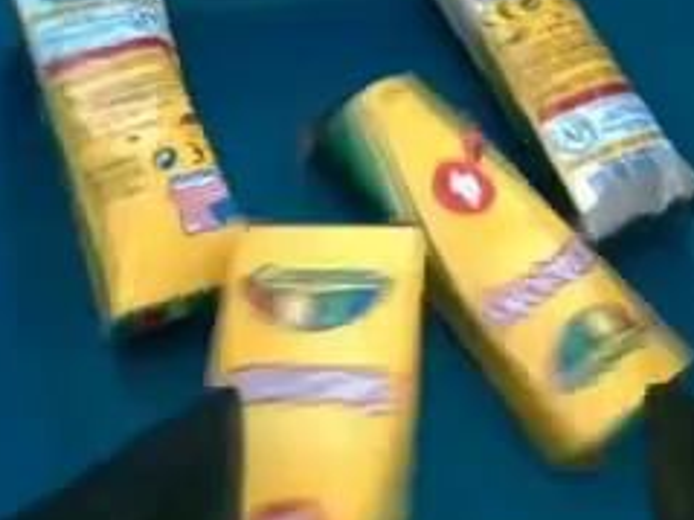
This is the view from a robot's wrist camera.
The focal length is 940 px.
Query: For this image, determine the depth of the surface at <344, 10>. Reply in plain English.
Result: The surface at <344, 10> lies at roughly 265 millimeters from the camera.
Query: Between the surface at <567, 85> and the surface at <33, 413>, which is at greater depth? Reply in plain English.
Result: From the camera's viewpoint, the farther of the surface at <567, 85> and the surface at <33, 413> is the surface at <567, 85>.
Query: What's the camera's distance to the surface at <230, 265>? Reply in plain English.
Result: The camera is separated from the surface at <230, 265> by 182 millimeters.
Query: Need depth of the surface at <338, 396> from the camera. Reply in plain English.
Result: From the viewpoint of this photo, the surface at <338, 396> is 163 millimeters away.
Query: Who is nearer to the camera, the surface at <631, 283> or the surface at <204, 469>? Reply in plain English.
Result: Out of the surface at <631, 283> and the surface at <204, 469>, closest to the camera is the surface at <204, 469>.
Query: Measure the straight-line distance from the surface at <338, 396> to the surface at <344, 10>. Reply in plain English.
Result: A string stretched from the surface at <338, 396> to the surface at <344, 10> would measure 138 millimeters.
